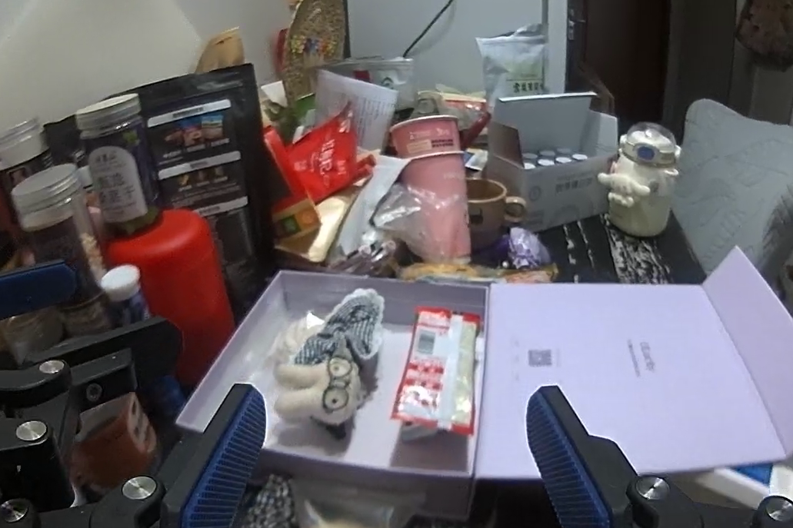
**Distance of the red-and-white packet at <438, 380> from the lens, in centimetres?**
34.7cm

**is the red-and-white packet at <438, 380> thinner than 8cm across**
Yes

